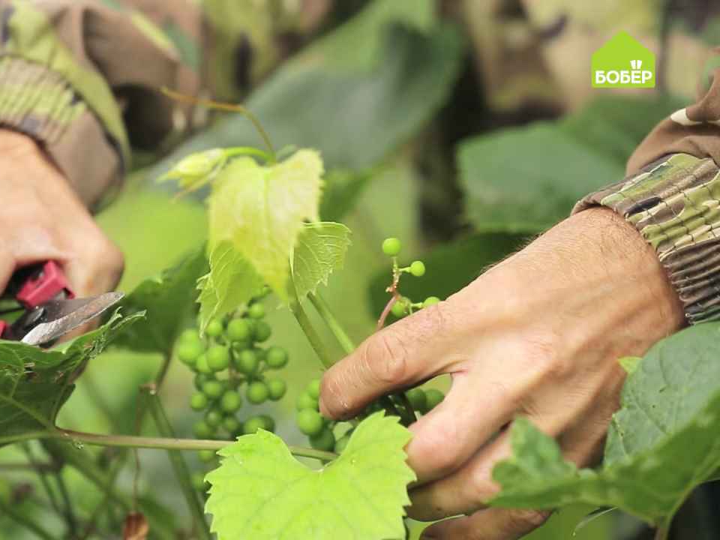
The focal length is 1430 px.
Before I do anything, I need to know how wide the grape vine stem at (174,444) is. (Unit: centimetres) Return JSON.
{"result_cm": 0.4}
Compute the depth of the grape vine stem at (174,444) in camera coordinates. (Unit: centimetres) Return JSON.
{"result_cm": 55.0}
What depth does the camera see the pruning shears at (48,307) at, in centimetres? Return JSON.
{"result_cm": 59.8}
